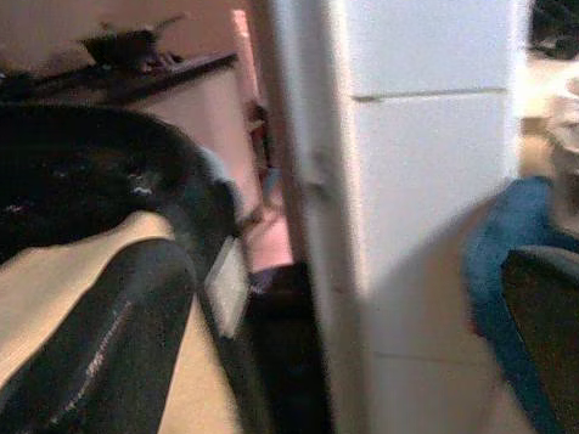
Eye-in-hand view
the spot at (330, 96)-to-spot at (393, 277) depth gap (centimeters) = 6.6
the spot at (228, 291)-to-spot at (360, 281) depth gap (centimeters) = 12.4
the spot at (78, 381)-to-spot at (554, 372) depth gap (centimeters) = 2.4
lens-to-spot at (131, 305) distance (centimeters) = 7.3
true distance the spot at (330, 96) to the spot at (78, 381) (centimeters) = 34.7
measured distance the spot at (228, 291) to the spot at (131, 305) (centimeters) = 26.7
